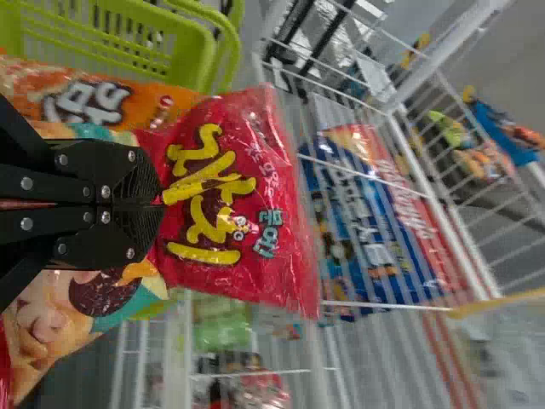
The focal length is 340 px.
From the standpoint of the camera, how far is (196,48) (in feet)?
1.16

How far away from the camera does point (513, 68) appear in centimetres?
168.1

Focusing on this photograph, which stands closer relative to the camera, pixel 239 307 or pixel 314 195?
pixel 314 195

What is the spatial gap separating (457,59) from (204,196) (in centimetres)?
184.1

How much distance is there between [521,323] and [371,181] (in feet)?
0.74

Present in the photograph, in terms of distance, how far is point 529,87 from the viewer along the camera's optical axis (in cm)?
169.2

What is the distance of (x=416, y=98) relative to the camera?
136.7 cm

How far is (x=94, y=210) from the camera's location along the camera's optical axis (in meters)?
0.12

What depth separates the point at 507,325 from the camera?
0.29 metres

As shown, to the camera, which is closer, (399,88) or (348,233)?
(348,233)

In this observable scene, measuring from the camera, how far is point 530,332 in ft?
0.89

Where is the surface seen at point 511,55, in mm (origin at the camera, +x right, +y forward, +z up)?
(1176, 1664, 737)

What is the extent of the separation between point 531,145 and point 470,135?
16.82 inches

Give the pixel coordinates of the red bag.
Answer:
(230, 196)

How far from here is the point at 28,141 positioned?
0.09 m

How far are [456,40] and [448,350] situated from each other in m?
0.41

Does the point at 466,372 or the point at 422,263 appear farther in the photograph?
the point at 422,263

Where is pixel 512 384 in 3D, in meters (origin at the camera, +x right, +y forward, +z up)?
(0.190, 0.268, -0.147)
